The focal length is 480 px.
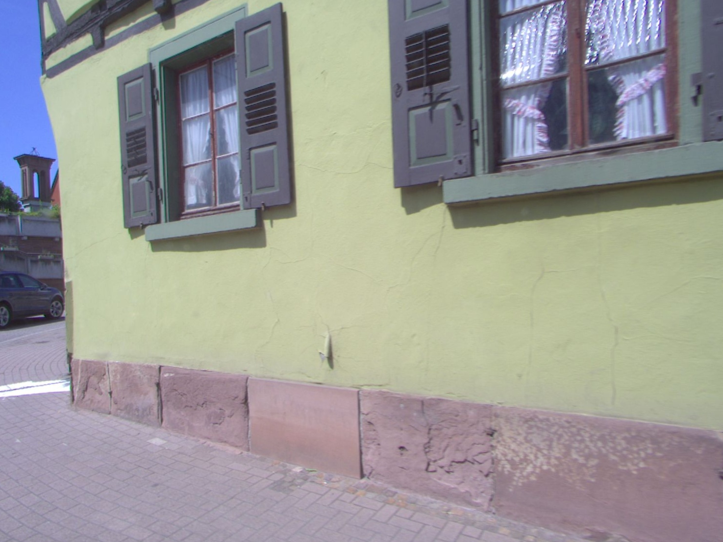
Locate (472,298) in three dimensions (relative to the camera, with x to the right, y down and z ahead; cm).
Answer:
(65, 15, 283)

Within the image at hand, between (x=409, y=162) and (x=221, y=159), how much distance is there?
1.99 meters

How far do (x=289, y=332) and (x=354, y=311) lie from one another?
59 cm

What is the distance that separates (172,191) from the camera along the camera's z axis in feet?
14.1

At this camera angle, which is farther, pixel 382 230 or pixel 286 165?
pixel 286 165

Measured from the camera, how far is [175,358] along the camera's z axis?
13.7 ft

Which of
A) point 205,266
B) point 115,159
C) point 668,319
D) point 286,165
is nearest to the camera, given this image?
point 668,319

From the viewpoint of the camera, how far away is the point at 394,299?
3099 mm

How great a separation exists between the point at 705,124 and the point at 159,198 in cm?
392

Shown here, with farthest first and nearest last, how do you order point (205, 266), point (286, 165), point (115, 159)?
point (115, 159) → point (205, 266) → point (286, 165)

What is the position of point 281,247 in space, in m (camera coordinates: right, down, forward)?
(-0.60, -0.17, 3.58)

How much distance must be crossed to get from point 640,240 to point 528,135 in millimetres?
864

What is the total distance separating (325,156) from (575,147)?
156 cm

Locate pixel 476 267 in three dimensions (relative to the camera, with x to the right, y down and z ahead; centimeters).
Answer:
(66, -2, 282)

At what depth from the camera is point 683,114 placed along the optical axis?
2.38 m

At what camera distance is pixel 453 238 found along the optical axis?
2880 mm

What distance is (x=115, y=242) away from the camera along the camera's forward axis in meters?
4.66

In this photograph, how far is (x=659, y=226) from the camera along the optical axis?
2.36 metres

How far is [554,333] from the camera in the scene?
259 centimetres

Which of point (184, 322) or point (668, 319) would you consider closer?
point (668, 319)

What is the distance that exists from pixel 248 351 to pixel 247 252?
0.75 metres

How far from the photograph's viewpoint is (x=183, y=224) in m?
4.05

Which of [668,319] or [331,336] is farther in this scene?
[331,336]
